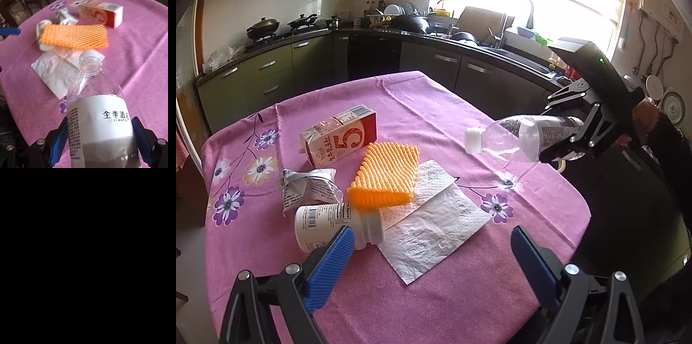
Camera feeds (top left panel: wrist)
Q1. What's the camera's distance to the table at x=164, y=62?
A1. about 7.9 inches

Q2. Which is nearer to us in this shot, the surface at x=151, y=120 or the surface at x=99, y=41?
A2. the surface at x=151, y=120

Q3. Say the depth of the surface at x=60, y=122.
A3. about 7.7 inches

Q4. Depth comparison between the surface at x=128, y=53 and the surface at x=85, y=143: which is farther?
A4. the surface at x=128, y=53

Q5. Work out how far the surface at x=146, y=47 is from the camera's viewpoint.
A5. about 8.7 inches

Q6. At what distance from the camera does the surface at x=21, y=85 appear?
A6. about 9.7 inches

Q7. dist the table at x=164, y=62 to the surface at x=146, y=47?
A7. about 2.1 inches

